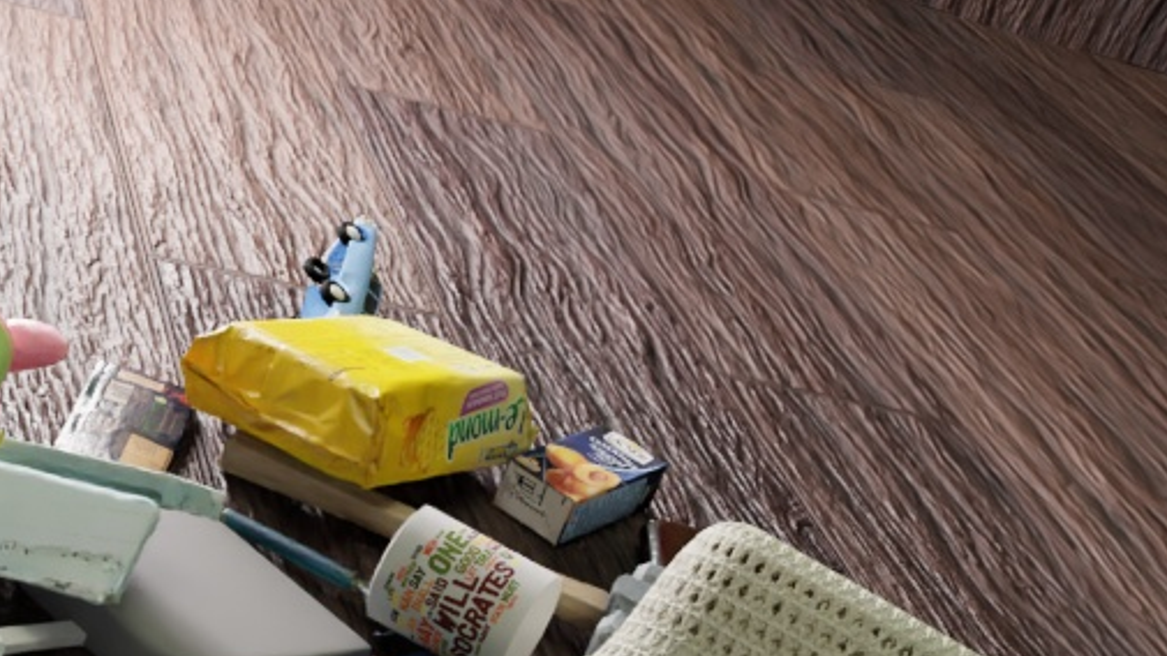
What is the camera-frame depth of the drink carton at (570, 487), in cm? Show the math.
Edge pixels: (507, 514), (650, 451)
Real span parallel to the image plane ≈ 11.0 cm
Span in the image = √((650 − 507)² + (514 − 451)²) = 156 px
Focal length ≈ 2120 px
Distance from the camera = focal length × real span ÷ span in the image = 2120 × 11.0 ÷ 156 = 149.5 cm
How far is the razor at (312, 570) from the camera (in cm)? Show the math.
Edge pixels: (229, 508), (410, 649)
Real span parallel to the image plane ≈ 14.1 cm
Span in the image = √((410 − 229)² + (649 − 508)²) = 229 px
Distance from the camera = focal length × real span ÷ span in the image = 2120 × 14.1 ÷ 229 = 130.5 cm
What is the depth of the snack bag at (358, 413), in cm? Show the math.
Edge pixels: (195, 337), (508, 461)
Real span parallel to the image plane ≈ 22.6 cm
Span in the image = √((508 − 195)² + (461 − 337)²) = 337 px
Distance from the camera = focal length × real span ÷ span in the image = 2120 × 22.6 ÷ 337 = 142.2 cm
